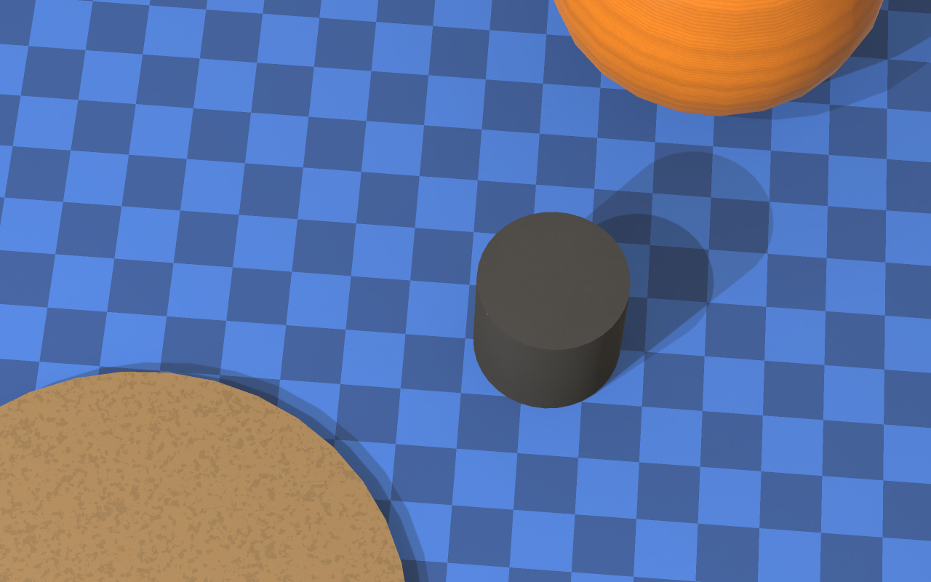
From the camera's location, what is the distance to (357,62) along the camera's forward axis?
58.3 cm

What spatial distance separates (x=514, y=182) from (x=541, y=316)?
0.160ft

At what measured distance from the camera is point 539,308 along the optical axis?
531 millimetres

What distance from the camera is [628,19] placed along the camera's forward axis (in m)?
0.54

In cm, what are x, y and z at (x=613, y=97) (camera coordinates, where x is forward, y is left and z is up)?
(58.1, -2.9, 3.8)

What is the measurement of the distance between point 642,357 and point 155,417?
3.59 inches

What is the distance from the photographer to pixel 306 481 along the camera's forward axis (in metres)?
0.54

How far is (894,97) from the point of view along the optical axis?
1.909 ft

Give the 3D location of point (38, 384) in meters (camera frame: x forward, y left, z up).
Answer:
(0.551, 0.079, -0.017)

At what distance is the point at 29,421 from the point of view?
0.54m

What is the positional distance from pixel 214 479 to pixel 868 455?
4.72 inches

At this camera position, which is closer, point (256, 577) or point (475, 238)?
point (256, 577)

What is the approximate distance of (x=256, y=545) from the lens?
53.4 centimetres

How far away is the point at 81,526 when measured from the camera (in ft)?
1.75
